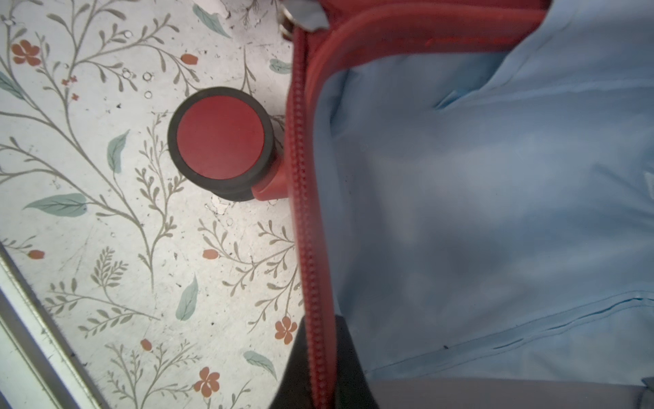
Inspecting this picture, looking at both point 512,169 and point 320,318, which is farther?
point 512,169

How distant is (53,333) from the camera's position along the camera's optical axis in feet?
0.497

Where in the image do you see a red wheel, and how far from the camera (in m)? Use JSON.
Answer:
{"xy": [221, 138], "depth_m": 0.120}

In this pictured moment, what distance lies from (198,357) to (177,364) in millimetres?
15

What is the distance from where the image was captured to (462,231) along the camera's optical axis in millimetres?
192

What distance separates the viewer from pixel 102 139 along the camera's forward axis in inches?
6.29

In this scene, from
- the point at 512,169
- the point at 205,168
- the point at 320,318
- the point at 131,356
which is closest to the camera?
the point at 320,318

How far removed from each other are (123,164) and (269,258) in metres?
0.120

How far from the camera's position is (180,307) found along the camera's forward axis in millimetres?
167

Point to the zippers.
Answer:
(301, 177)

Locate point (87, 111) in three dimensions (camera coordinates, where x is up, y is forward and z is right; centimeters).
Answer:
(5.8, 15.8, -16.4)

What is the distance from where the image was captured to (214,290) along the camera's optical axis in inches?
6.74

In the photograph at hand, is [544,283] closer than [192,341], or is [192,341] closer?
[192,341]

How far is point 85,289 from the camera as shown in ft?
0.511

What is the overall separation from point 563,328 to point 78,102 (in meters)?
0.417

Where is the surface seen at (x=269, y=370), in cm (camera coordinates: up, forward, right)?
(-12.2, 17.8, -4.2)

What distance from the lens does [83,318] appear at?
0.155 meters

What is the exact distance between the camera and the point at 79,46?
0.158 metres

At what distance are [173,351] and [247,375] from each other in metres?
0.056
